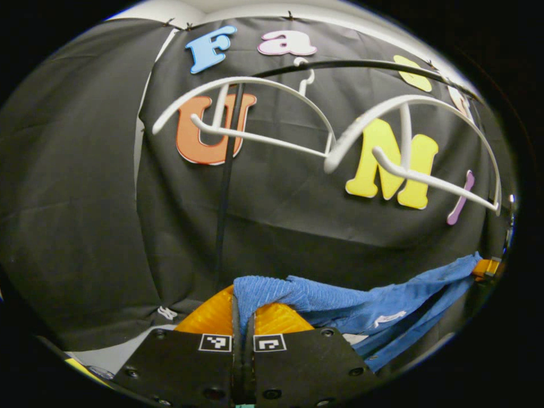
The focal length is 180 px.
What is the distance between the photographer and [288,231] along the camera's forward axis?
0.564 meters

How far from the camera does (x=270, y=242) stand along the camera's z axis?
0.583 metres

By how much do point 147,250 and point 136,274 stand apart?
0.478ft

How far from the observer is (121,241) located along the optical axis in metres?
0.524

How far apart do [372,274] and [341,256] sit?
7.01 inches

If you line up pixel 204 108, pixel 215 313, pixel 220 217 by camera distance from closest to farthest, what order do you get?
pixel 215 313 < pixel 220 217 < pixel 204 108

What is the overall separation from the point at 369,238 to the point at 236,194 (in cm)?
47.4

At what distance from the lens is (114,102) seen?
0.352 metres

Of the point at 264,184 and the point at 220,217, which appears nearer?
the point at 220,217

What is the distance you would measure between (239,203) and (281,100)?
16.15 inches

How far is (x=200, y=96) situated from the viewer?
1.630 ft

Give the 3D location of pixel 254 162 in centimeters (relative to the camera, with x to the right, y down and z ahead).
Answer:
(-5.3, -14.6, 54.4)

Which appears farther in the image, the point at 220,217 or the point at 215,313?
the point at 220,217

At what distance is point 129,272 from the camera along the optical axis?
0.560 m

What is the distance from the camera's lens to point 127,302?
0.539 metres

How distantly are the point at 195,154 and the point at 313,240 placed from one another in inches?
19.98

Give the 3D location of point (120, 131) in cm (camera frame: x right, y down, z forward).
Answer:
(-52.3, -30.6, 42.8)

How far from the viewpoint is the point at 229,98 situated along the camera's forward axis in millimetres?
489

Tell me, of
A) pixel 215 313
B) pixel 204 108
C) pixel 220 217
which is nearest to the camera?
pixel 215 313

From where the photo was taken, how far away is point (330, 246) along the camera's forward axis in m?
0.552

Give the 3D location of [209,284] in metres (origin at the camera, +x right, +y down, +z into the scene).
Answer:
(-0.285, 0.434, 0.743)

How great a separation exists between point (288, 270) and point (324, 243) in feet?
0.549

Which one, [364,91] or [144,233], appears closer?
[364,91]
